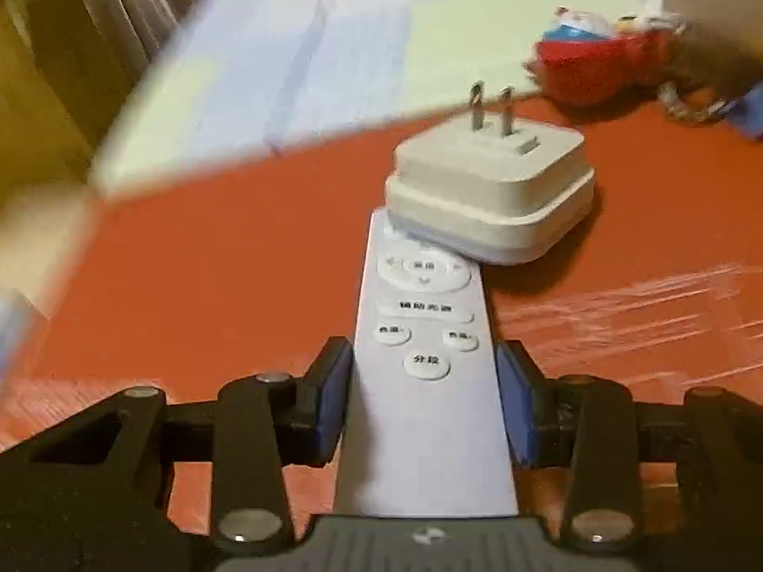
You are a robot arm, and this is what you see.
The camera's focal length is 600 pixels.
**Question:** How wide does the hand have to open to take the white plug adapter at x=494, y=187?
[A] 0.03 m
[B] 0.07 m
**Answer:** [B]

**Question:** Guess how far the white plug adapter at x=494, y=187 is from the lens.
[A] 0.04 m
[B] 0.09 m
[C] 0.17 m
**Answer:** [C]

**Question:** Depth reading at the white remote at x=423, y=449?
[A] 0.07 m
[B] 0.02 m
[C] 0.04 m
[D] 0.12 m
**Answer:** [D]

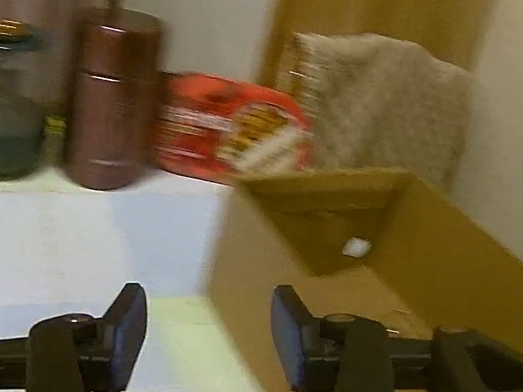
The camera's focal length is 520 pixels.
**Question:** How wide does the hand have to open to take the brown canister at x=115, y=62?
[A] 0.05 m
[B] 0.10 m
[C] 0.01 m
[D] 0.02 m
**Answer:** [B]

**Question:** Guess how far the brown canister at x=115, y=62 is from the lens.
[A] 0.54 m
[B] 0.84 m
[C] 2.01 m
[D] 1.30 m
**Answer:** [A]

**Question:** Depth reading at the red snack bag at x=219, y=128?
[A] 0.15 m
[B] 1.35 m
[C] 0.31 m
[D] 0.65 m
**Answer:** [D]

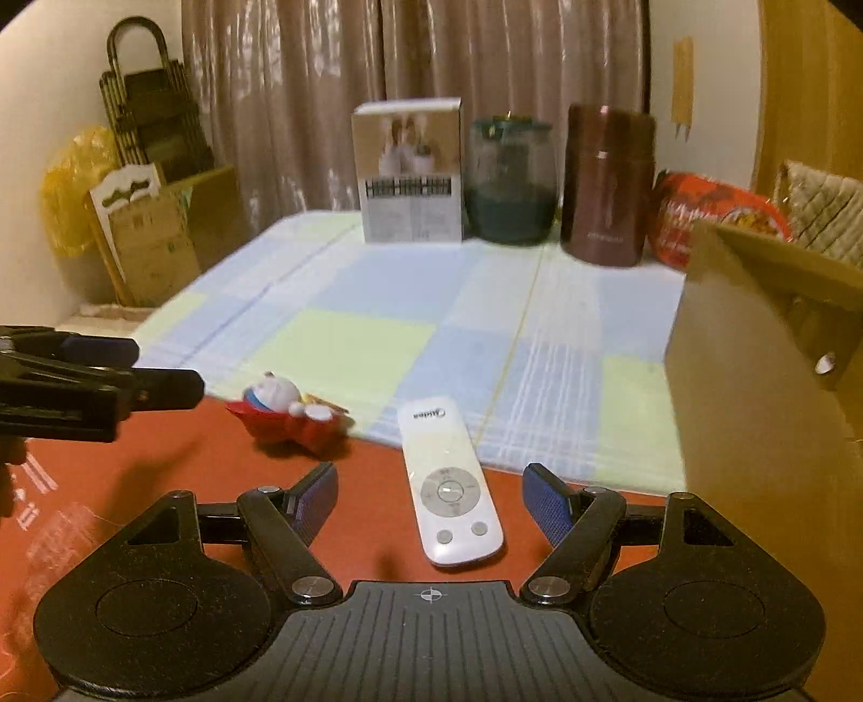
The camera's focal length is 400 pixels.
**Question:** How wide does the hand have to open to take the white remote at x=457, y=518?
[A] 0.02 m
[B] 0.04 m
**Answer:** [B]

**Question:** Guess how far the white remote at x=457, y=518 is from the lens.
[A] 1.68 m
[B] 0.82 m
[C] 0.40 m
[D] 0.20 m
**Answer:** [D]

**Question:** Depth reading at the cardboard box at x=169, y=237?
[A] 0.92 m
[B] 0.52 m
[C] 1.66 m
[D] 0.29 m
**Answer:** [A]

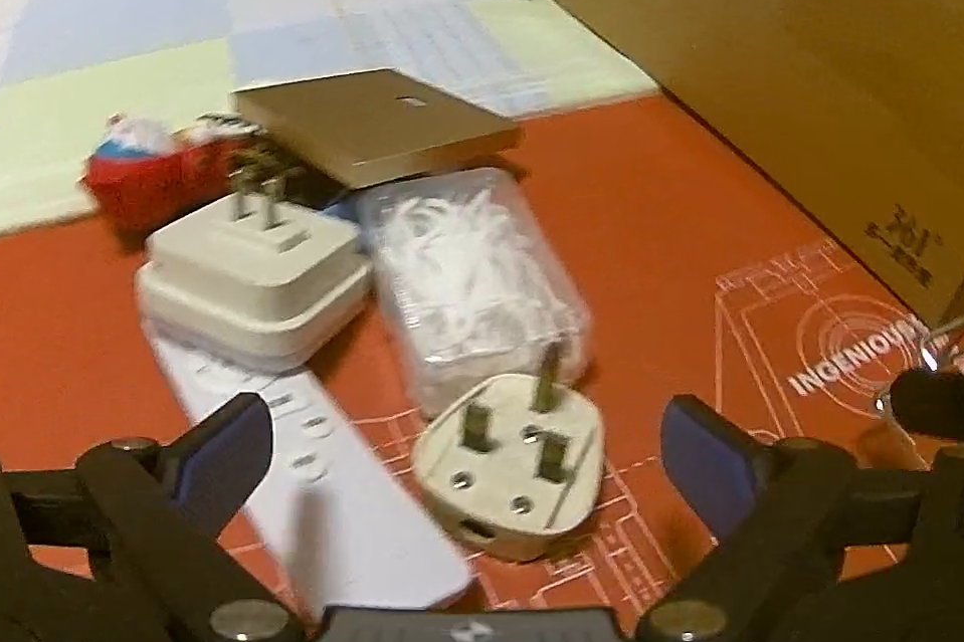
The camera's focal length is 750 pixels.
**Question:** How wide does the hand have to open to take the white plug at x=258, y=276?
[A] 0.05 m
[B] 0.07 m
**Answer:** [B]

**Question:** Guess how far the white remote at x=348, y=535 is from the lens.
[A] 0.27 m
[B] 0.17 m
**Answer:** [B]

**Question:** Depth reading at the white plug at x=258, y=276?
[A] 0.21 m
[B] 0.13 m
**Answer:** [A]

